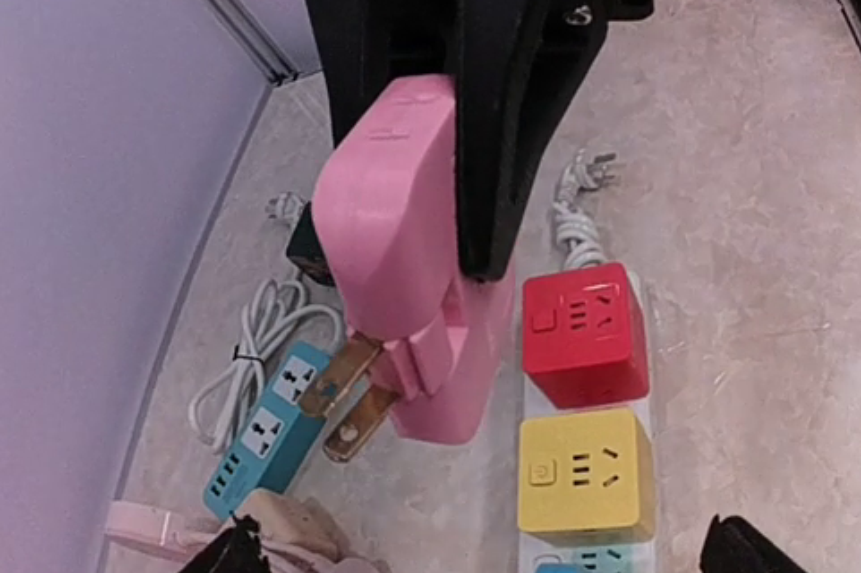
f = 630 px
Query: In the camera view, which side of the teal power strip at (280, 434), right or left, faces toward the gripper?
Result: right
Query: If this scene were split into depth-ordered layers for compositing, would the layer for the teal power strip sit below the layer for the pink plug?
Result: yes
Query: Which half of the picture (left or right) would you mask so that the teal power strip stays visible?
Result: right
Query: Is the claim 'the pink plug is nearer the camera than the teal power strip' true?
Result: yes
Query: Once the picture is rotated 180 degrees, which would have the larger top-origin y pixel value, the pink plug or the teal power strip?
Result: the pink plug
